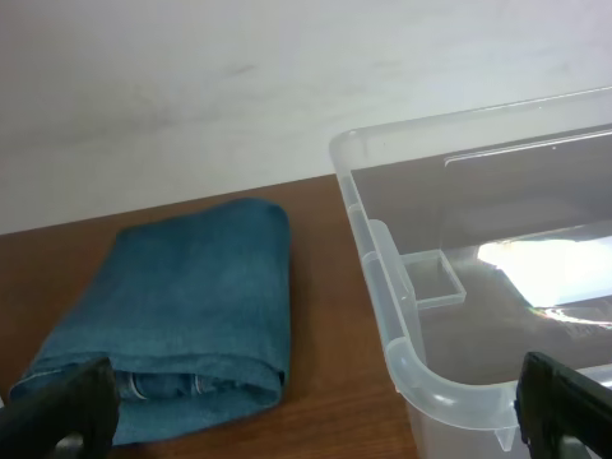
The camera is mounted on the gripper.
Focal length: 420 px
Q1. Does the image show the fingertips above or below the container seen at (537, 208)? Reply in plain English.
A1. The fingertips appear below the container seen at (537, 208) in the image.

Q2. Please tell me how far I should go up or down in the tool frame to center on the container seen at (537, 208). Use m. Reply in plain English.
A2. In the gripper's frame, the vertical correction needed to align with the container seen at (537, 208) is 0.081 meters down.

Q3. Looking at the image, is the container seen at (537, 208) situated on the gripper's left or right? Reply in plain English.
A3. To bring the tool in line with the container seen at (537, 208), nudge it right.

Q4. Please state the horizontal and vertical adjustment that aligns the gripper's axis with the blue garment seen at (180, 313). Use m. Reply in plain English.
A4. The alignment correction needed for the blue garment seen at (180, 313) in the end effector's frame is 0.108 meters left and 0.124 meters down.

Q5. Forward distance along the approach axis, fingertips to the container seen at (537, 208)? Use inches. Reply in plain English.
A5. The axial distance from the jaws to the container seen at (537, 208) is 11.5 inches.

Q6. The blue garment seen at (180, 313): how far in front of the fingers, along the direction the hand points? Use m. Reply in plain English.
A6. In the pointing direction, the distance still to close between the jaws and the blue garment seen at (180, 313) is 0.186 meters.

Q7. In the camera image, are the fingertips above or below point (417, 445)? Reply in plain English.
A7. In the camera image, the fingertips are above point (417, 445).

